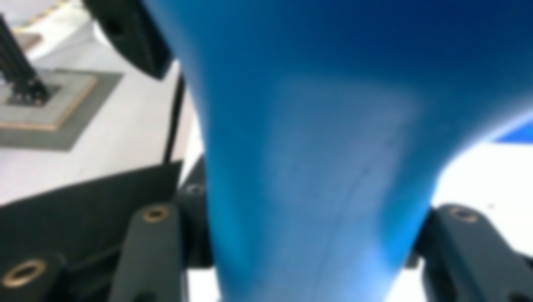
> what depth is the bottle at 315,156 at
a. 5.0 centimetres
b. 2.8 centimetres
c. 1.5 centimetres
a
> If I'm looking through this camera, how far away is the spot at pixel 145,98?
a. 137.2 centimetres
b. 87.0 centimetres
a
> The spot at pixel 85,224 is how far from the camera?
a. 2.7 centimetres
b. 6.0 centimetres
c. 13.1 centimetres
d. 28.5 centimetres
d
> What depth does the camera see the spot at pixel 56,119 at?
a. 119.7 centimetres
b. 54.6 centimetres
a
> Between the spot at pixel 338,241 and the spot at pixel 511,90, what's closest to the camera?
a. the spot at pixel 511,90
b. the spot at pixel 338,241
a
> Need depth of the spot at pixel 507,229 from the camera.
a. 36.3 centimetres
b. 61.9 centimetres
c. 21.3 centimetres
c
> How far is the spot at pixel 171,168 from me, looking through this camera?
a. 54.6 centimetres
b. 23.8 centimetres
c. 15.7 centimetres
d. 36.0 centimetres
d
